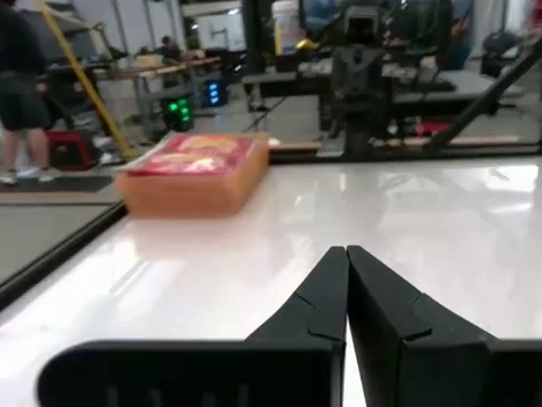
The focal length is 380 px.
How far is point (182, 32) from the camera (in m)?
4.967
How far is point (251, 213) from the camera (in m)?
0.562
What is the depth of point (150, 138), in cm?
466.7
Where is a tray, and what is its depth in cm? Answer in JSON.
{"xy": [192, 190], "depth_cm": 53.2}
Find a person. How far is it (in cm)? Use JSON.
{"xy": [0, 71], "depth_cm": 319.7}
